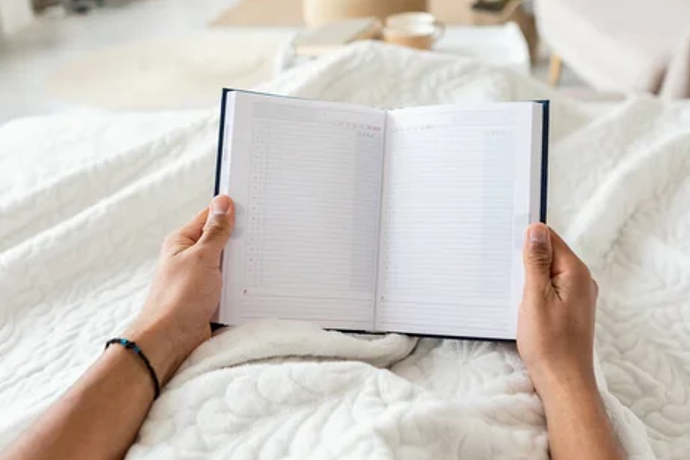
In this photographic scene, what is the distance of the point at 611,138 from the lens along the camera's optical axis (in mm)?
1118

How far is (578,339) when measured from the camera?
28.7 inches

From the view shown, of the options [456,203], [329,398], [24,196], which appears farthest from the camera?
[24,196]

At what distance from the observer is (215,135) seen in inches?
45.5

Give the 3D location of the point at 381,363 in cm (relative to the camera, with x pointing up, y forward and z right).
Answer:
(-15, 81, 4)

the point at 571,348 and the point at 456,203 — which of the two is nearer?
the point at 571,348

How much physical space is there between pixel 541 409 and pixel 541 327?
0.08 m

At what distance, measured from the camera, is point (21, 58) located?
11.9 feet

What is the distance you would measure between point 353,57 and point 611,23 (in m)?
1.47

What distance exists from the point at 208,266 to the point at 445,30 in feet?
5.72

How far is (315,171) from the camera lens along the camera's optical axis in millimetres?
890

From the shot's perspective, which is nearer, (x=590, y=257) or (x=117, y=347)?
(x=117, y=347)

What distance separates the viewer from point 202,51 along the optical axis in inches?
141

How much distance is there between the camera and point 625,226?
3.30 ft

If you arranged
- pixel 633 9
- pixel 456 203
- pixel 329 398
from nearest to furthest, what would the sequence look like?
pixel 329 398 < pixel 456 203 < pixel 633 9

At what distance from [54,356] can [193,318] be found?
0.18 metres

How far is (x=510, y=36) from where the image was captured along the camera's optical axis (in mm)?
2224

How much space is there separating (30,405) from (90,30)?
12.5 ft

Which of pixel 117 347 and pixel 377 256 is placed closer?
pixel 117 347

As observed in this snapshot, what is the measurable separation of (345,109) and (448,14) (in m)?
3.31

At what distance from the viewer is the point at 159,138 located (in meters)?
1.15

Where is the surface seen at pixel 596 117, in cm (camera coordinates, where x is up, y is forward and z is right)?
(19, 120, 41)

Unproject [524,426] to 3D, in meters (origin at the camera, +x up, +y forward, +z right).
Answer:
(-0.18, 0.69, 0.17)
